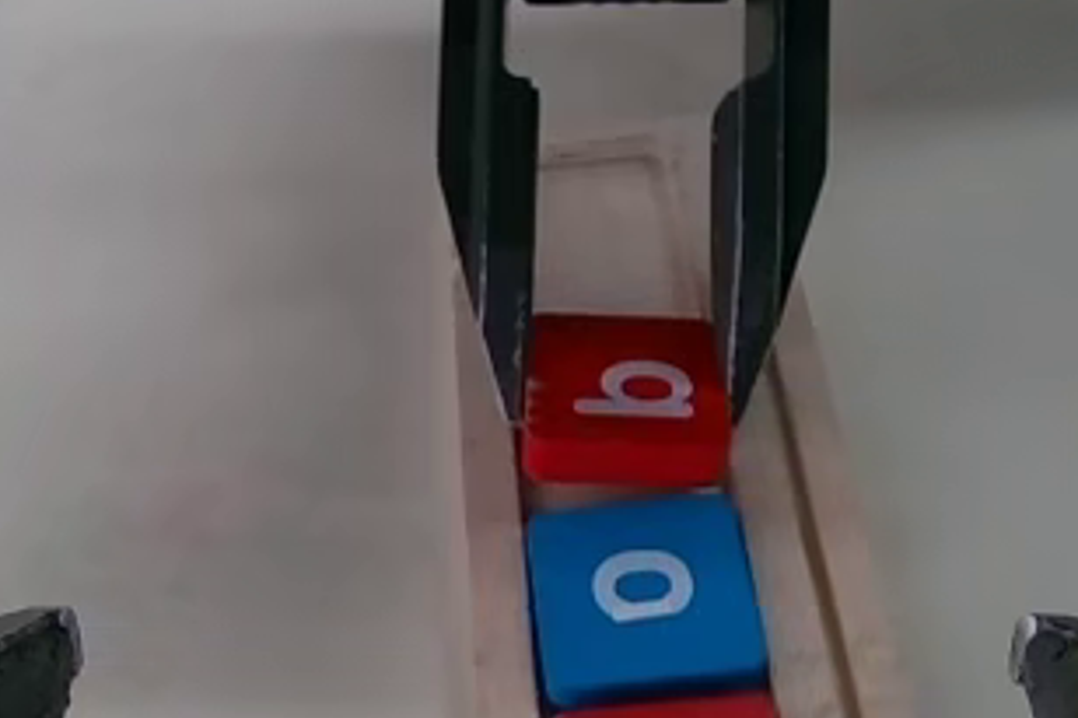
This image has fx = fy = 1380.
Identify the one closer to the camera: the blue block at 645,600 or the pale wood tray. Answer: That's the blue block.
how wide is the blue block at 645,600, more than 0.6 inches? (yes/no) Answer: yes
